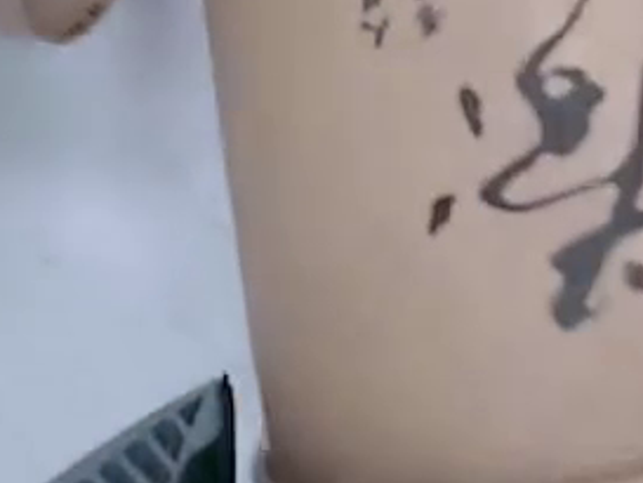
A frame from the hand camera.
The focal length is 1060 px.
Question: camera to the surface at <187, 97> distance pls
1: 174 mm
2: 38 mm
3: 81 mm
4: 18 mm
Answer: 1

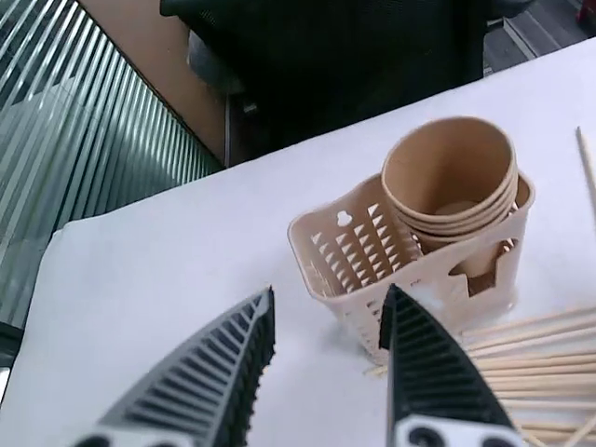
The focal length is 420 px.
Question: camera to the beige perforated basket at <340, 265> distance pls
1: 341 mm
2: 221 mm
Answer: 1

